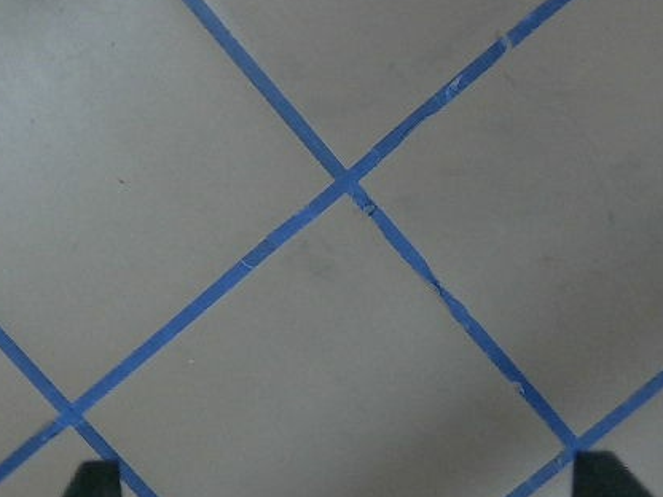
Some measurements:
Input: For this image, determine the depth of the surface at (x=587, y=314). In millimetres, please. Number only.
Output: 502
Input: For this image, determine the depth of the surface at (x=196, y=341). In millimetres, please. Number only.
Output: 492
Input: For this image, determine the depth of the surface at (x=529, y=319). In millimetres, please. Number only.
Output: 501
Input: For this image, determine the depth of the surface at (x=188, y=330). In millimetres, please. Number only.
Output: 490
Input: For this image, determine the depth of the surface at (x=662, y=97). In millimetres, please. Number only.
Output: 481
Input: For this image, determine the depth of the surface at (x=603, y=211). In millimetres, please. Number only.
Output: 491
